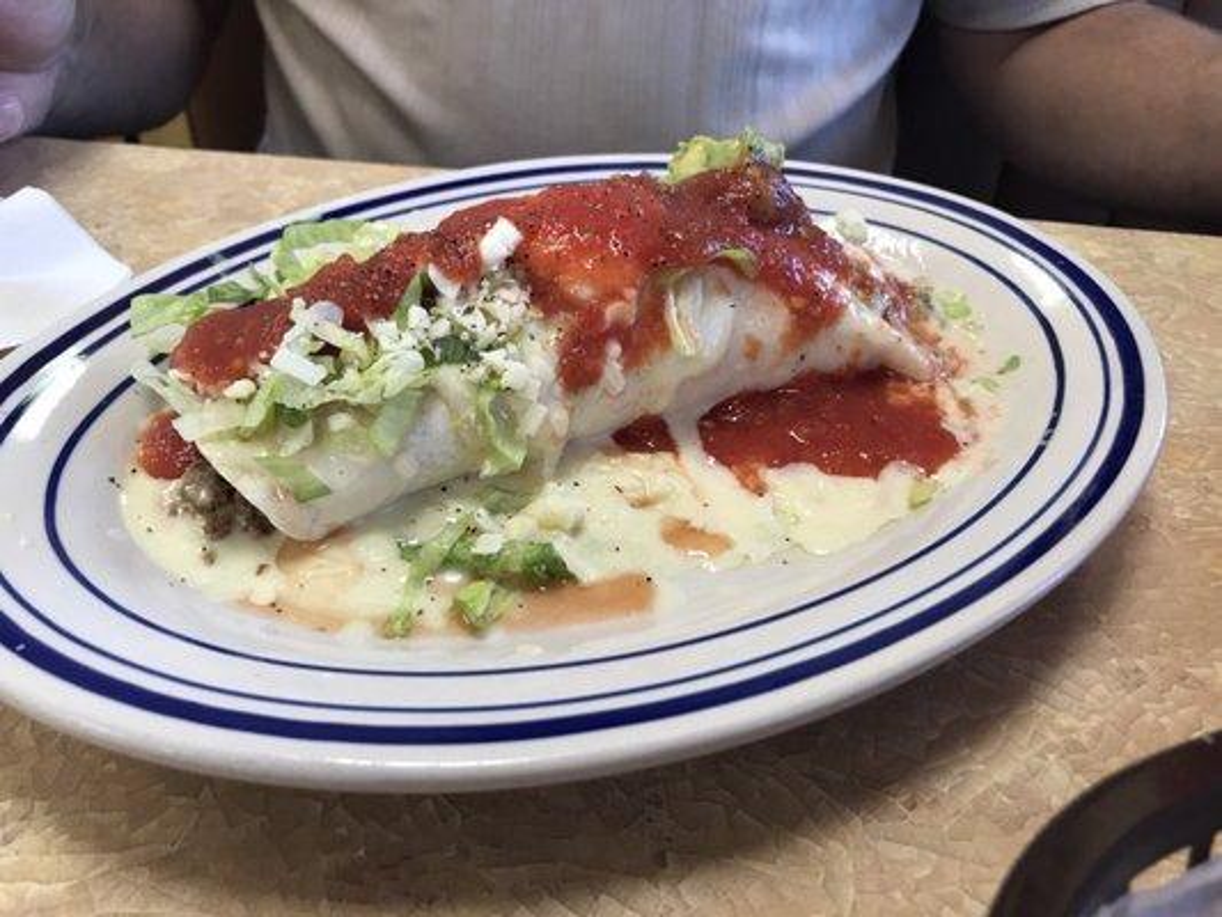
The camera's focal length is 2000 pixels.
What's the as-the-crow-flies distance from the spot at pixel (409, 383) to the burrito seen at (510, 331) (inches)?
1.2
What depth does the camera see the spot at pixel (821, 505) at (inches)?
19.7
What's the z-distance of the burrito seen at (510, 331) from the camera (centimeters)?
50.6
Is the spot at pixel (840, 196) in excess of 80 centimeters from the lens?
nope
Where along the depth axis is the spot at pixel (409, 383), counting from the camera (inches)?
19.5
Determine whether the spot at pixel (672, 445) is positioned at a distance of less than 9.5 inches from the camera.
nope
